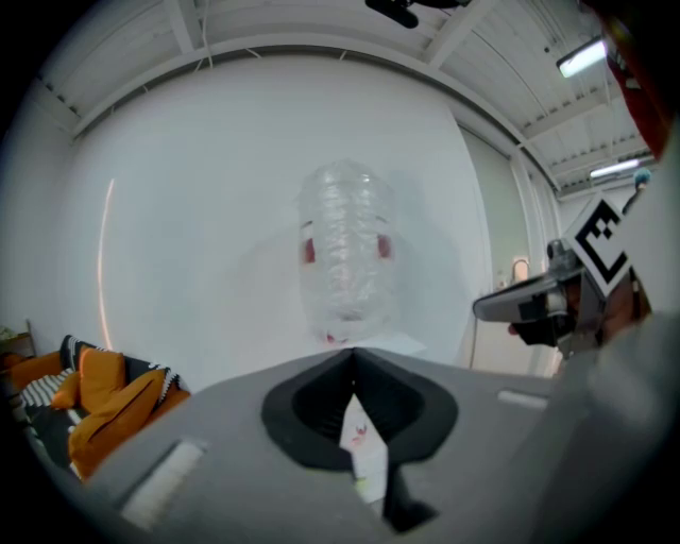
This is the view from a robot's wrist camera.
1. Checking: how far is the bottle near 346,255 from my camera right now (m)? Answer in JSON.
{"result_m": 0.371}
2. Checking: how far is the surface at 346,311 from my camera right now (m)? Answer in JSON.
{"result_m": 0.383}
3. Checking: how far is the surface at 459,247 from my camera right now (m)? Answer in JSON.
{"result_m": 0.824}
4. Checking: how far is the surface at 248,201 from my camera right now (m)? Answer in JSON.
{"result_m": 0.599}
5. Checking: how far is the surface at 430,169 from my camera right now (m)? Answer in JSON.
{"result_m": 0.800}
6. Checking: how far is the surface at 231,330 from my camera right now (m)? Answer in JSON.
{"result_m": 0.569}
